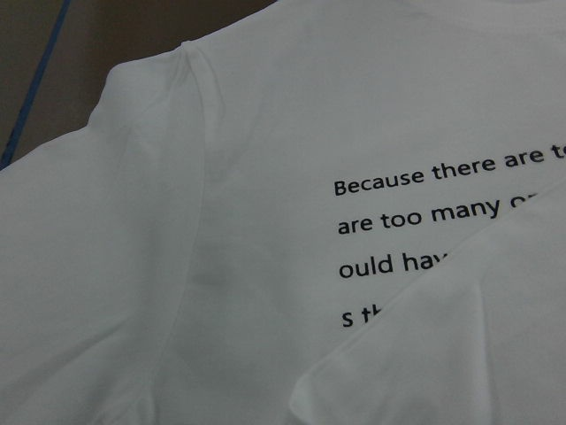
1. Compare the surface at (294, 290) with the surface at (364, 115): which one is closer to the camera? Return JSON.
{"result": "surface at (294, 290)"}
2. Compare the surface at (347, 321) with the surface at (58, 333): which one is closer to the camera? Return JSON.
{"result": "surface at (347, 321)"}
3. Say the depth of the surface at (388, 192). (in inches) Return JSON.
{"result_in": 8.2}
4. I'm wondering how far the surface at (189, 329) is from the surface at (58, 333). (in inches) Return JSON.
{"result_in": 3.1}
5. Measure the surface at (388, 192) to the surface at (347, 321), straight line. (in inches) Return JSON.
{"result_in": 2.7}
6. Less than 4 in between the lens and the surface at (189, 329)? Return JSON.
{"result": false}
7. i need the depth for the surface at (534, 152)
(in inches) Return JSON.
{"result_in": 7.8}
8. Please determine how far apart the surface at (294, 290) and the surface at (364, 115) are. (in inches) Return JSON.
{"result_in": 4.3}
